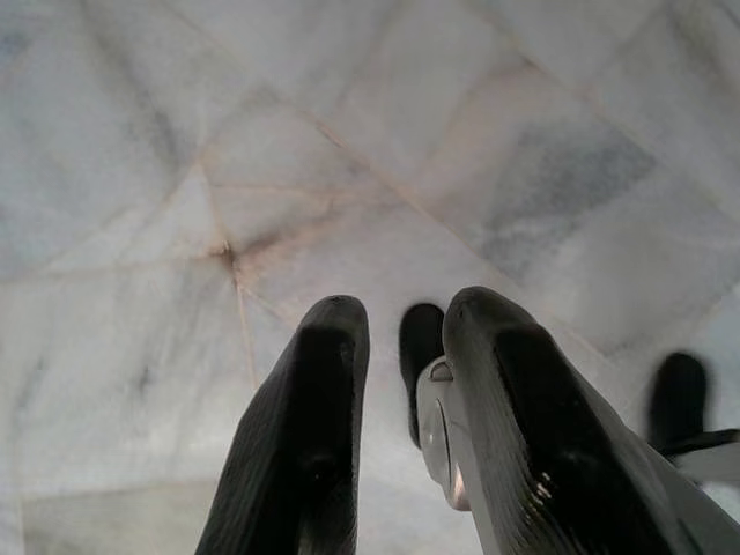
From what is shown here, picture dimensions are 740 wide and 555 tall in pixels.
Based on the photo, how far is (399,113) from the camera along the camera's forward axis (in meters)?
0.65

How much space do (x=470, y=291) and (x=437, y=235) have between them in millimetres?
556

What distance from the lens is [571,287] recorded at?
0.64 m

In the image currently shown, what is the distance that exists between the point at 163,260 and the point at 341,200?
267 mm

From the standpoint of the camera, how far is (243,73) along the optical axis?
0.66m

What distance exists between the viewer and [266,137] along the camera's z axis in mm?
660

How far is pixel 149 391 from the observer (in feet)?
2.17

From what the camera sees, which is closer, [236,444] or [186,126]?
[236,444]

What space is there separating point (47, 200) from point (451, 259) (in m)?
0.58

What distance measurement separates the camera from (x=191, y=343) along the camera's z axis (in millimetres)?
660

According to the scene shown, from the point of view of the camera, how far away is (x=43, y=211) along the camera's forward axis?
0.67 metres

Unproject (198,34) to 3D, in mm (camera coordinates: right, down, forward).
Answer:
(-249, -341, 665)

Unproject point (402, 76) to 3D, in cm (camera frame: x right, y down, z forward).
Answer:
(4.1, -27.4, 65.1)

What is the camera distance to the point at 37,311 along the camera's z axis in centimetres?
67.1

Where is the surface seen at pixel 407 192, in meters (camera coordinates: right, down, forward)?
(0.047, -0.113, 0.649)

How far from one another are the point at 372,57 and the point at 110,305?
511mm

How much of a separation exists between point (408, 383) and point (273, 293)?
8.79 inches

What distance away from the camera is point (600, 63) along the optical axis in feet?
2.09

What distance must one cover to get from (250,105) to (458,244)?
1.151ft

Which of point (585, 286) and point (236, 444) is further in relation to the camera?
point (585, 286)

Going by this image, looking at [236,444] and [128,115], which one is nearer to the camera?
[236,444]
